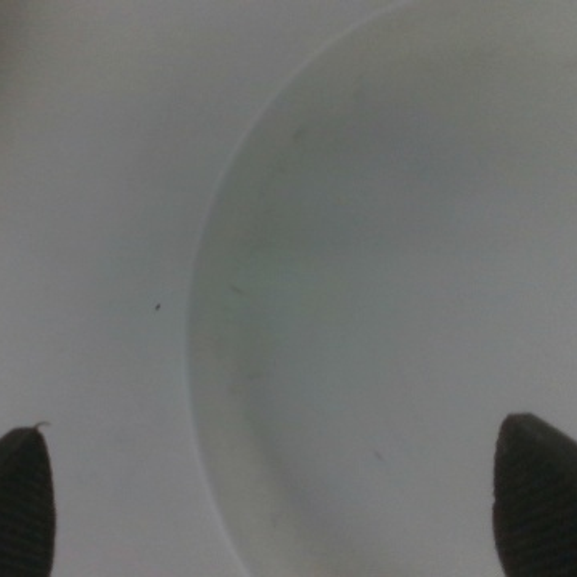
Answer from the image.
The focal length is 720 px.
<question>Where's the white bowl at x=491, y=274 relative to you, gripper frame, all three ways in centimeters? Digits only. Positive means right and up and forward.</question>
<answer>[5.8, 0.4, 7.6]</answer>
